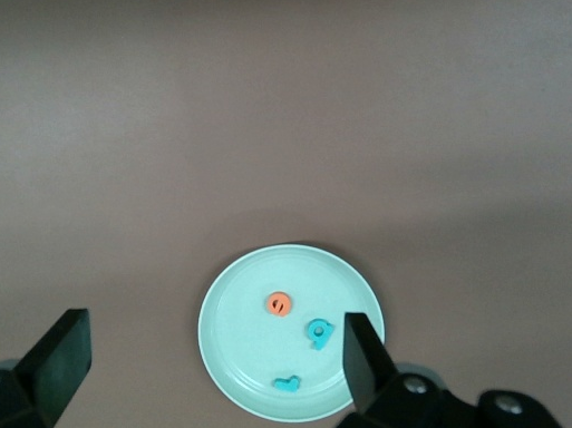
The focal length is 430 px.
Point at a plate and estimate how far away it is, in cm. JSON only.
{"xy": [260, 352], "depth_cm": 48.4}
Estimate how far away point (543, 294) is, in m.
0.460
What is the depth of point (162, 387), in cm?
49.9
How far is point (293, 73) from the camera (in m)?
0.462
